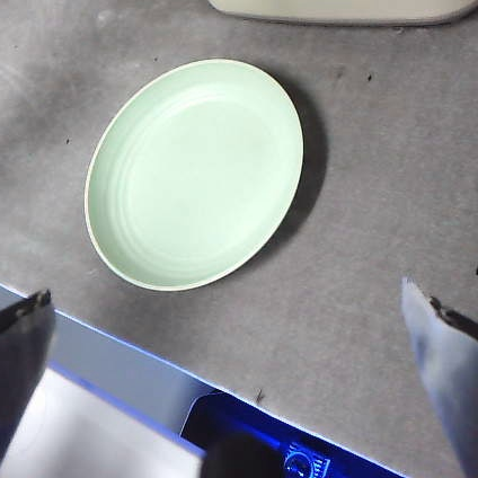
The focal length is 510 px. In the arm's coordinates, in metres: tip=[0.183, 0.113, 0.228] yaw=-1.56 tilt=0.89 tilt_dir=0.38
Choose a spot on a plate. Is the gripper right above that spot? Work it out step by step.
Plate: pixel (195, 175)
Where the gripper would land: (373, 387)
Offset right in the picture ≈ -0.124 m
Offset up in the picture ≈ 0.168 m
Picture right, in the arm's axes = (cos(yaw), sin(yaw)) = (cos(-1.56), sin(-1.56)) = (0.011, -1.000)
Picture up, in the arm's axes = (-sin(yaw), cos(yaw)) = (1.000, 0.011)
Move = offset right · picture right + offset up · picture up = -0.124 · (0.011, -1.000) + 0.168 · (1.000, 0.011) = (0.167, 0.126) m
New position = tip + move = (0.183, 0.113) + (0.167, 0.126) = (0.350, 0.239) m
Distance to move = √(0.167² + 0.126²) = 0.209 m
Lined up (within 0.02 m)? 0.209 ≥ 0.02, so no
